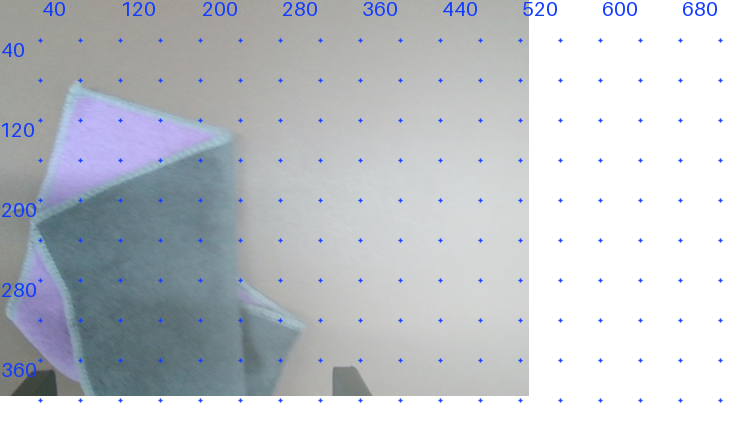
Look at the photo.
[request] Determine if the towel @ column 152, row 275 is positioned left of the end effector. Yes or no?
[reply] yes
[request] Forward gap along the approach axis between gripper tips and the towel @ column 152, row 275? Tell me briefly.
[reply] Around 11.4 cm forward.
